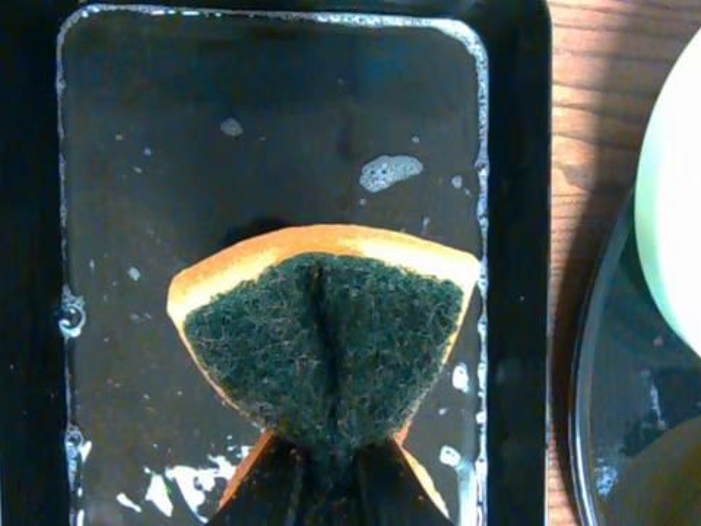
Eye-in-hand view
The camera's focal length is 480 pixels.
Which one is closer up, the spot at x=129, y=501 or the spot at x=627, y=152?
Answer: spot at x=129, y=501
Tell me which of the spot at x=165, y=199 and the spot at x=562, y=314 sits nearer to the lens.
Answer: spot at x=165, y=199
What distance is the spot at x=238, y=159 from the camera at? (in cm) Number only.
Answer: 18.8
What's the depth of the spot at x=538, y=453 in this frame? (in cm) Number only.
Answer: 18.6
Where along the depth axis is the spot at x=319, y=67, counting from the camera? (in cm) Number only.
Answer: 19.2
How far is the spot at x=165, y=199 from the spot at x=627, y=152? (in cm) Number only.
Answer: 20.6
